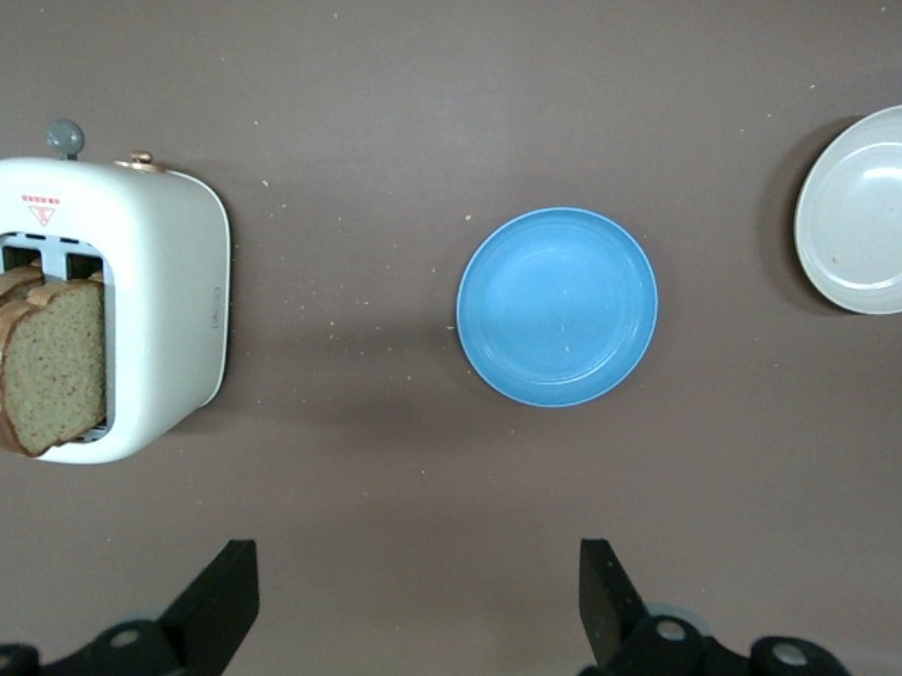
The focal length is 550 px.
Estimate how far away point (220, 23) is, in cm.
48.7
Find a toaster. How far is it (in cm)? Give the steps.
Location: (133, 218)
Opposite edges: (114, 162), (114, 459)
Apparent span = 459 - 162 = 297 px
Real span ≈ 22.1 cm
Depth = focal length · real span / apparent span = 550 · 22.1 / 297 = 40.9 cm
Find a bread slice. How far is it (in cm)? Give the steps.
Location: (51, 331)
Opposite edges: (52, 283), (52, 445)
Apparent span = 445 - 283 = 162 px
Real span ≈ 10.9 cm
Depth = focal length · real span / apparent span = 550 · 10.9 / 162 = 37.0 cm
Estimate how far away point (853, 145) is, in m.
0.521
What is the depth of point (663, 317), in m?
0.565
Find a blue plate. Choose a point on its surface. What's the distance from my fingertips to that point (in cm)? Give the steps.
Where the fingertips would meet: pixel (421, 550), depth ≈ 16.4 cm
Blue plate: pixel (558, 292), depth ≈ 54.8 cm
Forward = object depth - fingertip depth = 54.8 - 16.4 = 38.4 cm
Right of the fingertips ≈ 11.4 cm
Down from the fingertips ≈ -11.4 cm
Straight-line distance = √(forward² + right² + down²) = √(38.4² + 11.4² + (-11.4)²) = 41.6 cm
